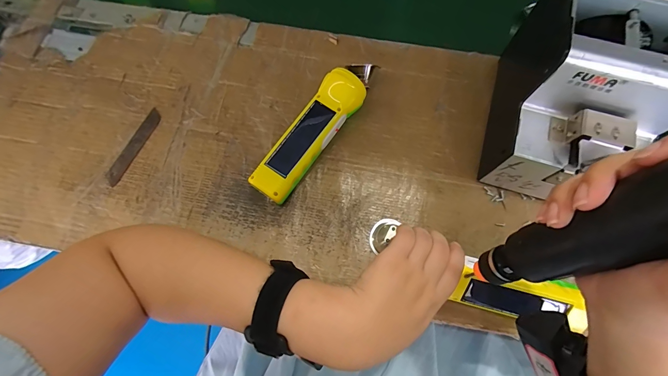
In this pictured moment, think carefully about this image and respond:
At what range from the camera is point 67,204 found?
13.72 inches

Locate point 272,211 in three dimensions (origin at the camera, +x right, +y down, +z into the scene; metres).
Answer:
(-0.069, 0.026, 0.352)

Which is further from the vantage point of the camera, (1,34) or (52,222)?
(1,34)

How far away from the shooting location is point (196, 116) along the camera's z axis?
1.271ft

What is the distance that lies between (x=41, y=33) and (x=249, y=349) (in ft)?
1.648

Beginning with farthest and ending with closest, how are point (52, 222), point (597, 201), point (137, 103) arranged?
1. point (137, 103)
2. point (52, 222)
3. point (597, 201)

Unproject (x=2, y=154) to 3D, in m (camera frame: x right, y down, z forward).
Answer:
(-0.390, -0.039, 0.369)

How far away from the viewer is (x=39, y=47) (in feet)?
1.368

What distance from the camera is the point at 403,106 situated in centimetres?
39.1

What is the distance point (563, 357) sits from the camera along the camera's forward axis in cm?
22.6

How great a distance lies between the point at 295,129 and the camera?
34.3 cm

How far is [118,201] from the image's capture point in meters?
0.351

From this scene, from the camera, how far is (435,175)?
365 mm

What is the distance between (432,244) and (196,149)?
286mm

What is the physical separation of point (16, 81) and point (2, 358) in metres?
0.385

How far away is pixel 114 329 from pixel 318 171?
23.4cm

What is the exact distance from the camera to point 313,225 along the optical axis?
1.139 ft

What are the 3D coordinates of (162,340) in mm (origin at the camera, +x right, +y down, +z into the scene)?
(-220, 196, 402)

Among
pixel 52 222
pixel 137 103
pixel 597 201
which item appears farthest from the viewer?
pixel 137 103

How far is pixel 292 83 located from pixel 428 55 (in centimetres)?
18.4

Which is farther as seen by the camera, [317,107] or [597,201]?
[317,107]

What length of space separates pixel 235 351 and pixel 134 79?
369mm

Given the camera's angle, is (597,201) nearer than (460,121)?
Yes
